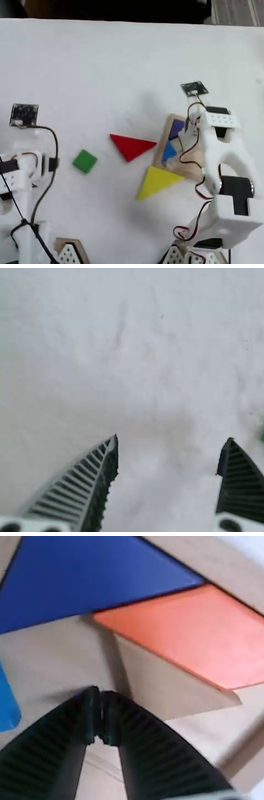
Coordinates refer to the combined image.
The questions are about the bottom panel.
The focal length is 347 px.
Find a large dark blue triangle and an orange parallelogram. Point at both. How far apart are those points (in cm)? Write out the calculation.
Large dark blue triangle: pixel (86, 574), depth ~ 9.9 cm
Orange parallelogram: pixel (217, 635), depth ~ 10.7 cm
Difference across the image ~ 4.3 cm
Depth difference = 10.7 - 9.9 = 0.8 cm
Distance = sqrt(difference across the image**2 + depth difference**2) = sqrt(4.3**2 + 0.8**2) = 4.4 cm
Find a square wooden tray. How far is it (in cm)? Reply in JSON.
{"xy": [255, 574], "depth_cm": 9.9}
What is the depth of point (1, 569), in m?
0.100
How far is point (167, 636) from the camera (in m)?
0.108
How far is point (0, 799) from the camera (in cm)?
8.2
